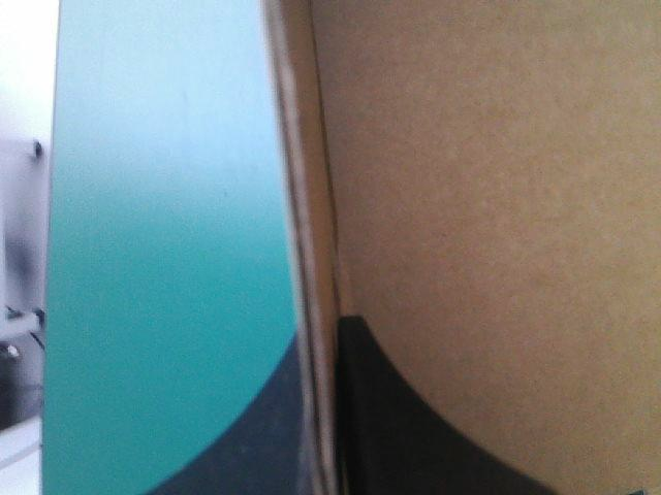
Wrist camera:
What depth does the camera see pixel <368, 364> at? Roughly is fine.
Estimated at 9 cm.
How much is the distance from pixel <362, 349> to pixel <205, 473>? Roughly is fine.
About 4 cm.
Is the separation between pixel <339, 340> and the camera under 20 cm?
yep
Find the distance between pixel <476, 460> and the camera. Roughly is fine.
It's roughly 6 cm from the lens.
